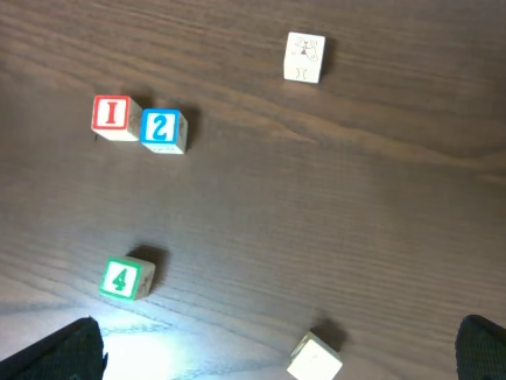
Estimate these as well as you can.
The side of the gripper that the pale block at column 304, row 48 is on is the right.
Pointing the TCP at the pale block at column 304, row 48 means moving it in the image up.
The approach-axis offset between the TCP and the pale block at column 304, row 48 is 26 centimeters.
